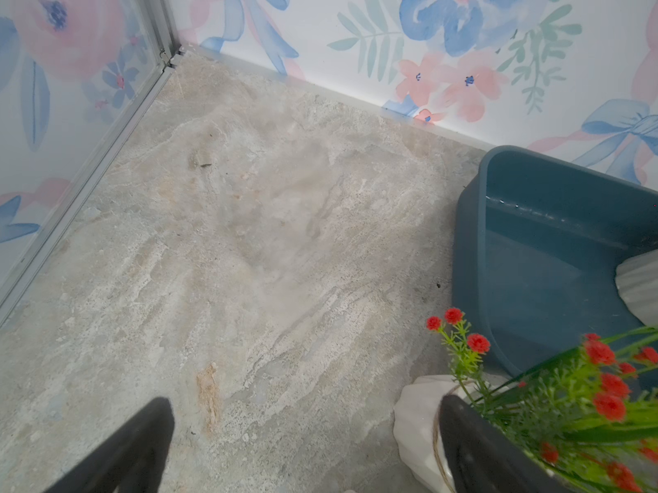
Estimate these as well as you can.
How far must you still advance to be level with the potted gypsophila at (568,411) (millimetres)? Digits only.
23
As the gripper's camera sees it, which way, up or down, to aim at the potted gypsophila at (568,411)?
down
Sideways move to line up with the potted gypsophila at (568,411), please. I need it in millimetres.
right by 125
